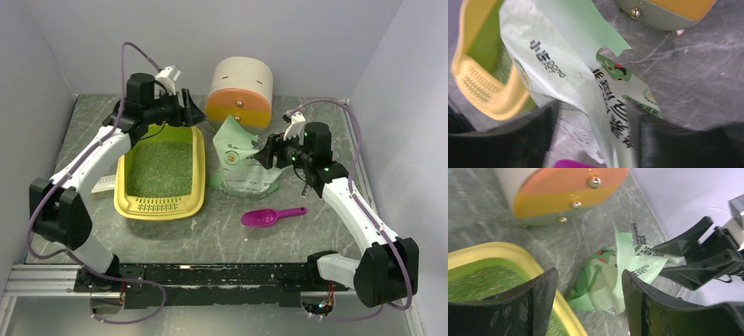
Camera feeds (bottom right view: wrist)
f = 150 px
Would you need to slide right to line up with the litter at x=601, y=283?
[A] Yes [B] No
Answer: [A]
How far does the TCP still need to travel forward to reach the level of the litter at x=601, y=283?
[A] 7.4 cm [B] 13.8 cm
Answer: [A]
